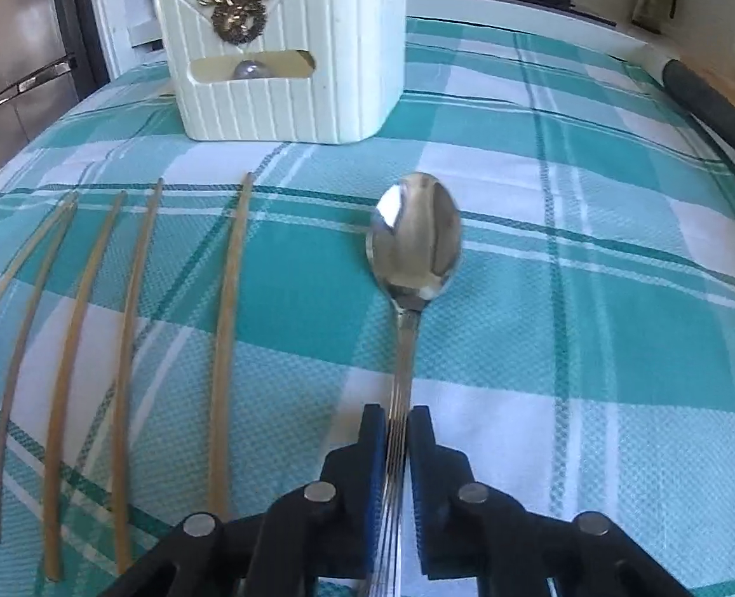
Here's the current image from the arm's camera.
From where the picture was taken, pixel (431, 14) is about 19.9 inches away.
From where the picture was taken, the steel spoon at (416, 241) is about 6.3 inches away.
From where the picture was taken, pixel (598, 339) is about 5.6 inches away.
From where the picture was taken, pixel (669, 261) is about 6.6 inches away.
